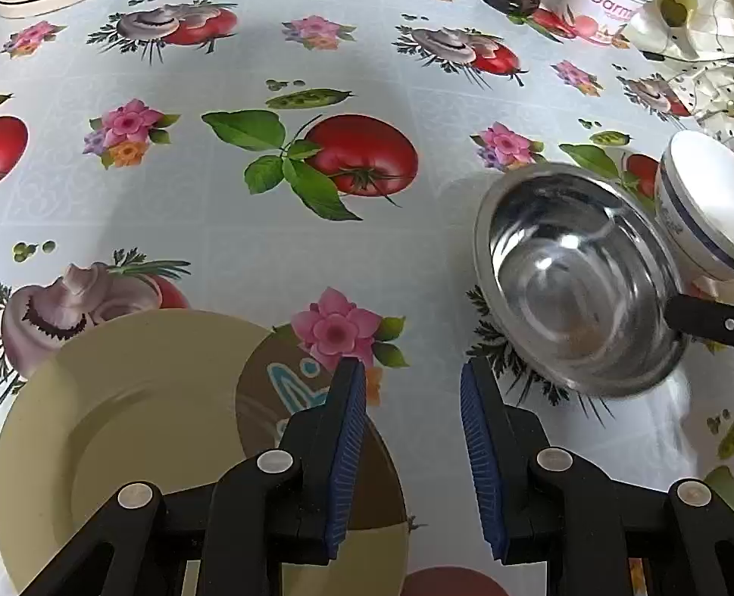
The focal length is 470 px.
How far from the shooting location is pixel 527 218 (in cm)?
23.5

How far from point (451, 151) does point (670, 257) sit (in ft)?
0.491

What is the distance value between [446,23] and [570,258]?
0.262 meters

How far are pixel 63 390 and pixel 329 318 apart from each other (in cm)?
12.0

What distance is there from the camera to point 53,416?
13.8cm

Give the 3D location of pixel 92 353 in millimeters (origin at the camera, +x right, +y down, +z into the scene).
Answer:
(-100, 22, 149)

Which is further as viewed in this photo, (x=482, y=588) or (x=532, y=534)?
(x=482, y=588)

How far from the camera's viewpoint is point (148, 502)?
0.071 metres

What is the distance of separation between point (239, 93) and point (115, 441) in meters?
0.218

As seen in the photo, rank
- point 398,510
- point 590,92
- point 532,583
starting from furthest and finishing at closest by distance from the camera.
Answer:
point 590,92, point 532,583, point 398,510

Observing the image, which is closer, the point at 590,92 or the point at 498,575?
the point at 498,575

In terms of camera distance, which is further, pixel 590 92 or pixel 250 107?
pixel 590 92

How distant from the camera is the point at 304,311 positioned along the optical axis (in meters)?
0.210

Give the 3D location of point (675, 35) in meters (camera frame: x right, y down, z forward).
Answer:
(0.457, -0.386, 0.501)

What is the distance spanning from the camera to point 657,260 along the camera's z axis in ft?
0.738

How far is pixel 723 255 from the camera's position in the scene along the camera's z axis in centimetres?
20.1

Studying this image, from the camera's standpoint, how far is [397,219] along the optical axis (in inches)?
9.64

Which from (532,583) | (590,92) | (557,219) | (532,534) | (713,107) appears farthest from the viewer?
(713,107)

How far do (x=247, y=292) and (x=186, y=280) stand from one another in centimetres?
3.0

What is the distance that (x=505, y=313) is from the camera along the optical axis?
187mm

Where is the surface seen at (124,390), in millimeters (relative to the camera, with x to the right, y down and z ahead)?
(-88, 35, 151)

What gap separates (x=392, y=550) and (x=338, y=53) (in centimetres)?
31.3

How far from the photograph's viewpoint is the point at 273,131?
0.848 feet
